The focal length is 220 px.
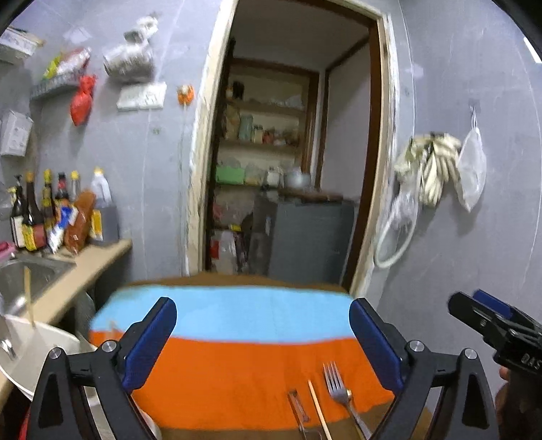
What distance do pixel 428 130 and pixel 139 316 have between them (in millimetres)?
1080

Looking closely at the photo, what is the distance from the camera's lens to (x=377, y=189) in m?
0.84

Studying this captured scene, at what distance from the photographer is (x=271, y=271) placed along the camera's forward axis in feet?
3.90

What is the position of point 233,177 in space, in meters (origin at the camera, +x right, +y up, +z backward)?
(-0.314, 0.360, -1.827)

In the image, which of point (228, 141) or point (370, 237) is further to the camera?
point (228, 141)

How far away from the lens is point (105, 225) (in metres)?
0.55

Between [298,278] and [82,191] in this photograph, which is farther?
[298,278]

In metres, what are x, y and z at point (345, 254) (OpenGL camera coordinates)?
(0.460, -0.206, -1.305)

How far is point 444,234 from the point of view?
1.976ft

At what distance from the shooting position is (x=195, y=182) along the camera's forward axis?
68.8 cm

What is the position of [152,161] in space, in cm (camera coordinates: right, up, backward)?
(-38.1, 19.8, -63.1)

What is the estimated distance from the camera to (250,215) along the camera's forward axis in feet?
5.60

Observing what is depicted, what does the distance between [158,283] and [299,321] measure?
314mm

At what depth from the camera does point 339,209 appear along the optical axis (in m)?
1.22

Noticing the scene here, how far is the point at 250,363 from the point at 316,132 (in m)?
1.95

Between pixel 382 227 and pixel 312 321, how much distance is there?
0.62 m

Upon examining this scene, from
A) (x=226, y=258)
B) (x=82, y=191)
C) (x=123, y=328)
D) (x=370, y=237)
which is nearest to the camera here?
(x=123, y=328)

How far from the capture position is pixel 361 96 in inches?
46.51

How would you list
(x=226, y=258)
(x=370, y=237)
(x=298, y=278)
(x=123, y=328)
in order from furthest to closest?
(x=226, y=258) → (x=298, y=278) → (x=370, y=237) → (x=123, y=328)

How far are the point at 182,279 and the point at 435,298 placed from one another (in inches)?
32.33

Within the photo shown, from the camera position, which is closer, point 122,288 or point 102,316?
point 102,316

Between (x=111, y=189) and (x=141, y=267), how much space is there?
30.2 centimetres

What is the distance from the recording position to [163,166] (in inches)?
25.29
